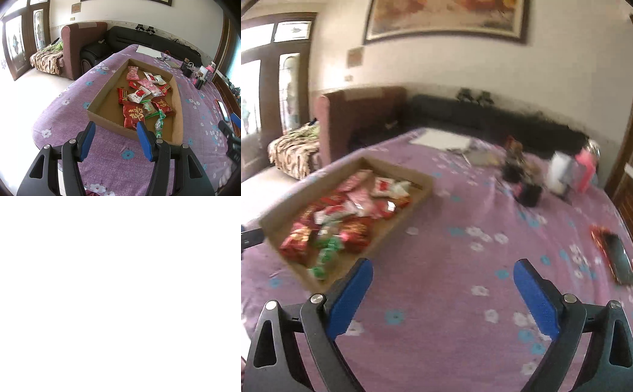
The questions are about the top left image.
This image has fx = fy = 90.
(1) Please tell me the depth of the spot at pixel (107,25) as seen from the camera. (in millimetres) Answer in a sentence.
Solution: The estimated depth of the spot at pixel (107,25) from the camera is 1469 millimetres.
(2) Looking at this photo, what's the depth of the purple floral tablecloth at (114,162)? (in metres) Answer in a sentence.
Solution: Seen from the camera, the purple floral tablecloth at (114,162) lies at a depth of 0.136 metres.
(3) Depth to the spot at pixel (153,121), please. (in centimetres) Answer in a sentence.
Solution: In camera coordinates, the spot at pixel (153,121) has a depth of 21.0 centimetres.
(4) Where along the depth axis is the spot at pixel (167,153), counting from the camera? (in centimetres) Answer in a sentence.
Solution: The spot at pixel (167,153) lies at roughly 5.5 centimetres from the camera.
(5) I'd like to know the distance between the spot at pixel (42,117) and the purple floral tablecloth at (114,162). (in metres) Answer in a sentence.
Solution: The direct distance between the spot at pixel (42,117) and the purple floral tablecloth at (114,162) works out to 0.190 metres.
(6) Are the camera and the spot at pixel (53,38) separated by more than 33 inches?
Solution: Yes.
